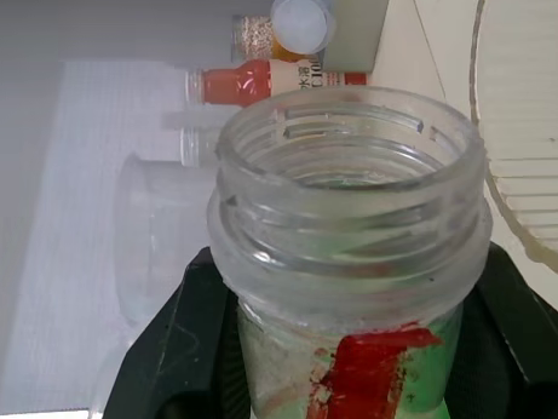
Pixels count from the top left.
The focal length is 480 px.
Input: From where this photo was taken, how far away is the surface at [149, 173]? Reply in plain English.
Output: Looking through the camera, the surface at [149, 173] is about 50.0 centimeters away.
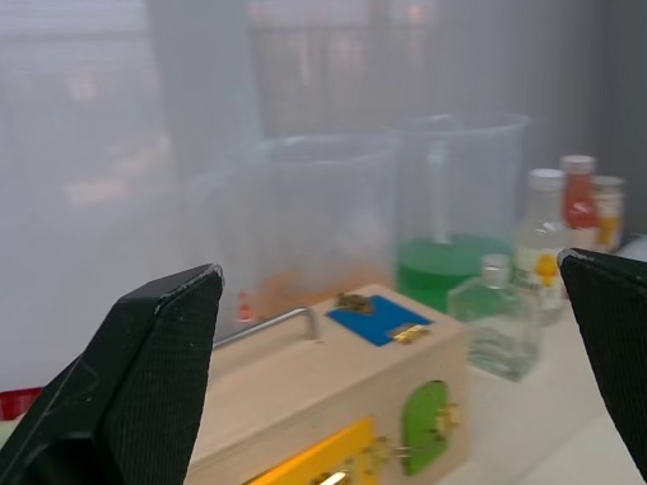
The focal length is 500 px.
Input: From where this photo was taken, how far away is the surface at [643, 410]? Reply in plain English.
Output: Looking through the camera, the surface at [643, 410] is about 7.4 centimeters away.
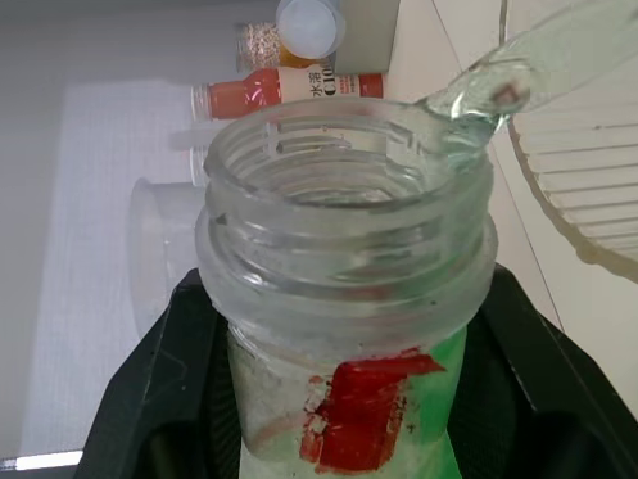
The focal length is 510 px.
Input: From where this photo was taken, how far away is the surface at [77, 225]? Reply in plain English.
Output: Looking through the camera, the surface at [77, 225] is about 70.8 centimeters away.
